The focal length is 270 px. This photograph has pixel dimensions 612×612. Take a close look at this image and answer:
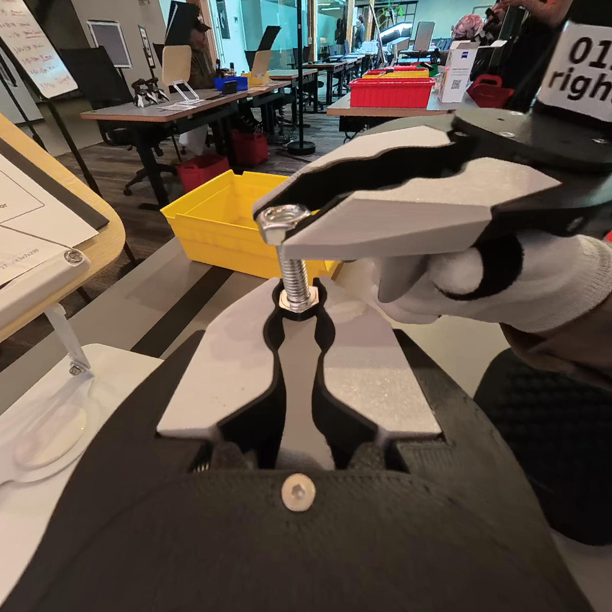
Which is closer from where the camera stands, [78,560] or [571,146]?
[78,560]

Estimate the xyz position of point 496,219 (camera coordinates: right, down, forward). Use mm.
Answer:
(59, -27, 85)

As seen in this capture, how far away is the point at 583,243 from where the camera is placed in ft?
0.474

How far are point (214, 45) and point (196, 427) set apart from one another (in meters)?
4.994

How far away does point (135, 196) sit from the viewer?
2.652 m

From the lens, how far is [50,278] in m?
0.199

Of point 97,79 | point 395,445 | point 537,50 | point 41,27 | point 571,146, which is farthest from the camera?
point 97,79

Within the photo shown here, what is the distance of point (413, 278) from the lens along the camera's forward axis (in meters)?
0.124

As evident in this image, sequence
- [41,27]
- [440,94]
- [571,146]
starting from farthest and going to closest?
[440,94] → [41,27] → [571,146]

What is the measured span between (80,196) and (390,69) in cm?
239.0

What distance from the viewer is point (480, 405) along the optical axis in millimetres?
287

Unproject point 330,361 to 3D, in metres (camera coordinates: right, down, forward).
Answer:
(0.007, 0.017, 0.081)

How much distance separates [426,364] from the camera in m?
0.081

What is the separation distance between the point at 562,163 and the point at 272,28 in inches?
149.90

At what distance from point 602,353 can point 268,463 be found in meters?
0.280

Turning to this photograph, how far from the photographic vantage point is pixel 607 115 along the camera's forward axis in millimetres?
122

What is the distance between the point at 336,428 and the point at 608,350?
23.2 centimetres

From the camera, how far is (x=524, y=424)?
0.269 m

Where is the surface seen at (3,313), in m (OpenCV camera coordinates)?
(-0.205, 0.005, 0.179)

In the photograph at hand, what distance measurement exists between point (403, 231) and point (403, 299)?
89mm

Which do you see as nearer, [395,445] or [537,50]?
[395,445]

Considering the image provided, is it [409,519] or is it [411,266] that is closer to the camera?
[409,519]

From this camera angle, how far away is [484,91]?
6.088 ft
